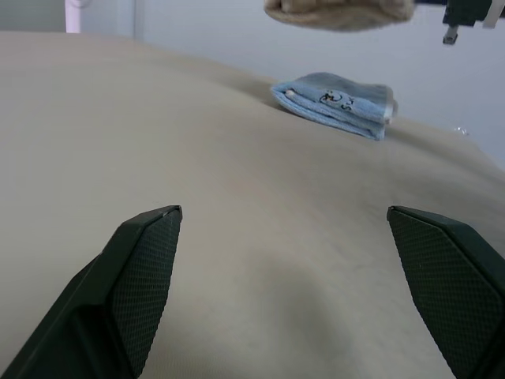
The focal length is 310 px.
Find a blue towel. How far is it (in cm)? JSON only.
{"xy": [335, 102], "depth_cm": 38.7}
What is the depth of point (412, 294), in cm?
8.9
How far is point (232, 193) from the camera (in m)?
0.196
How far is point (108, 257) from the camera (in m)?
0.067
